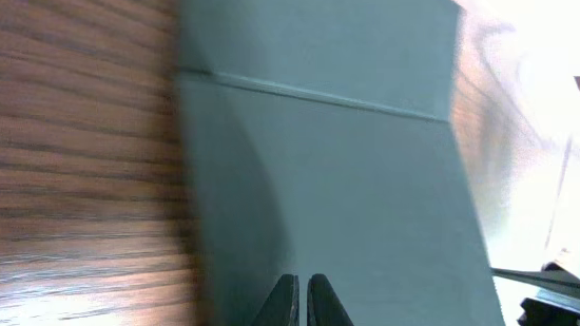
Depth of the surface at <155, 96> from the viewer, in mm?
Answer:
Looks like 103 millimetres.
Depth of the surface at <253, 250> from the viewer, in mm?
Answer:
Looks like 129 millimetres.
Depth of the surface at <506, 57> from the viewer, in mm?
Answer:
Looks like 336 millimetres.
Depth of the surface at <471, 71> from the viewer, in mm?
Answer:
Looks like 275 millimetres.
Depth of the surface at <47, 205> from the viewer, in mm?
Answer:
Looks like 88 millimetres.
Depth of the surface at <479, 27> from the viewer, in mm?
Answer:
Looks like 273 millimetres.
